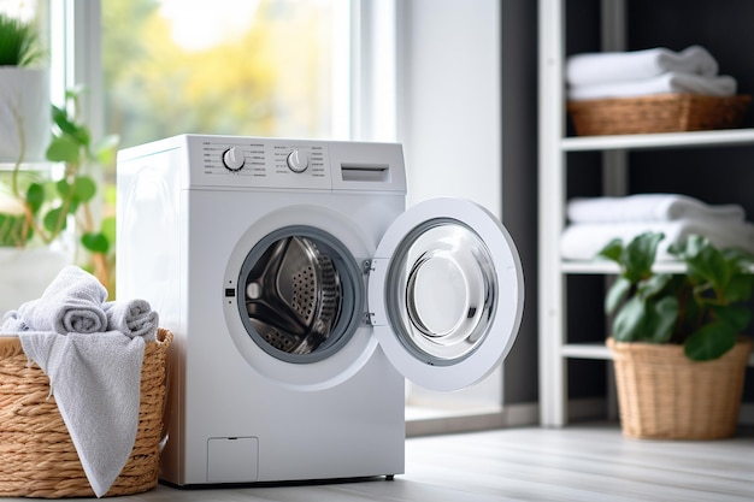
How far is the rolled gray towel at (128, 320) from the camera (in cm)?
227.0
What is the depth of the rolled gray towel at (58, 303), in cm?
225.4
